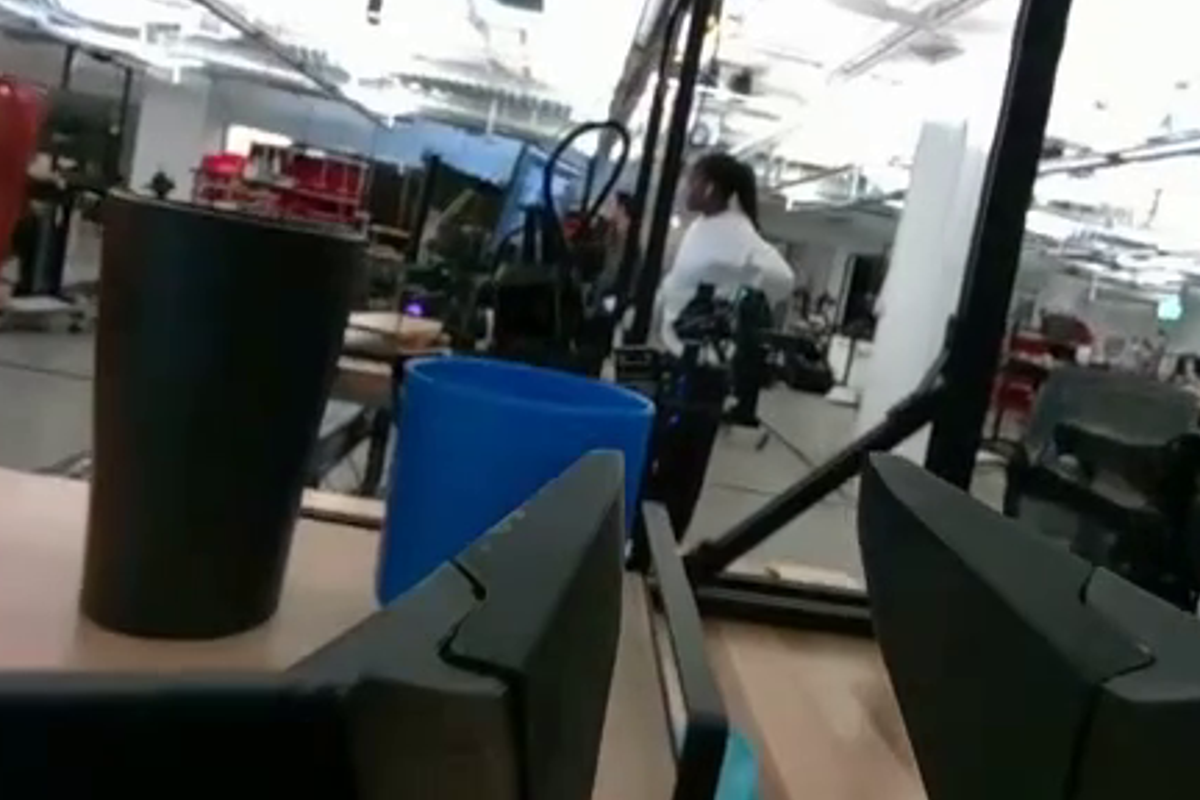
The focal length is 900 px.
1. To move the black cup farther from the middle of the picture, which way would it have to go, right or left?
Left.
2. Does the right side of the frame lie nearer to the black cup than the left side does?
No.
